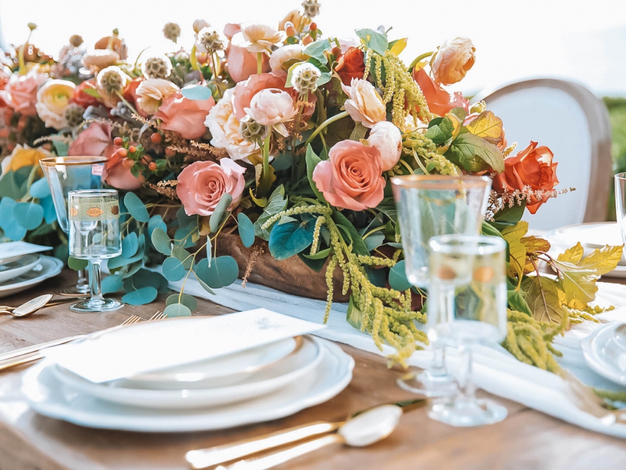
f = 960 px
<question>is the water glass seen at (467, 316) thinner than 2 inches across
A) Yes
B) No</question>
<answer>B)</answer>
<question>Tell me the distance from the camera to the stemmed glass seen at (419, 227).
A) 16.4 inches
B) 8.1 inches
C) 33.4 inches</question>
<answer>C)</answer>
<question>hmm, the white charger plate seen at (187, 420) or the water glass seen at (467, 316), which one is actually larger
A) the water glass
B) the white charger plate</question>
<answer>B)</answer>
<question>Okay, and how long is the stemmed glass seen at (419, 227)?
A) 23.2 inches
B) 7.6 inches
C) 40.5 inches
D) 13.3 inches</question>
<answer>B)</answer>
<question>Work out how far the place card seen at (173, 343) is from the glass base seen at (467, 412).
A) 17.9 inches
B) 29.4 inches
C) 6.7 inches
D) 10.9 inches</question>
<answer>D)</answer>
